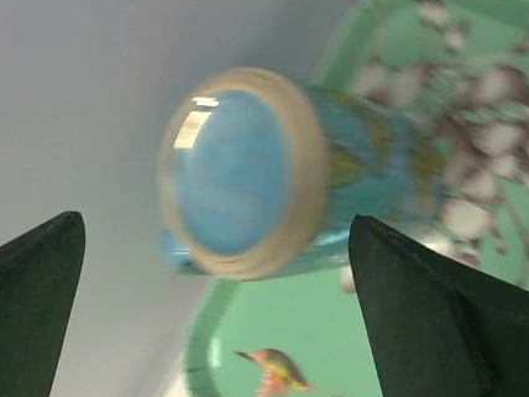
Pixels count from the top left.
Looking at the blue mug, how wide is it?
a) 68 millimeters b) 144 millimeters
a) 68 millimeters
Camera-wise, the green tray or the blue mug, which is closer?
a) the green tray b) the blue mug
b) the blue mug
wondering how long the blue mug is
a) 137 millimeters b) 74 millimeters
a) 137 millimeters
